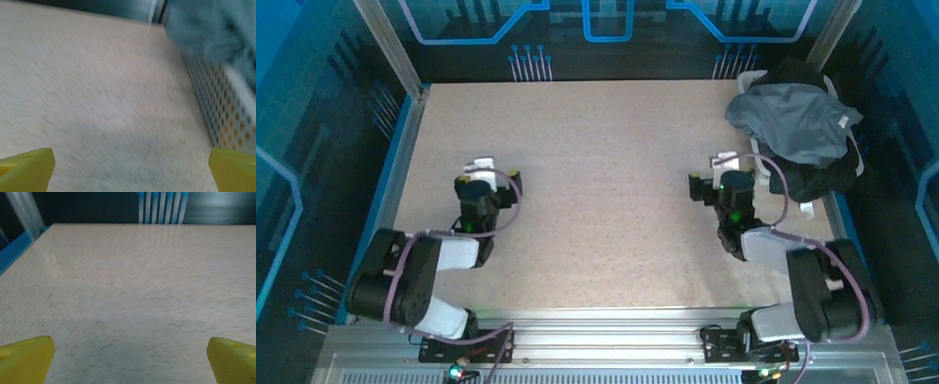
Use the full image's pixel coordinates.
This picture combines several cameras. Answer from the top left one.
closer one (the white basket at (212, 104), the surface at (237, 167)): the surface at (237, 167)
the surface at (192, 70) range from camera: 29 cm
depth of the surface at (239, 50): 15 cm
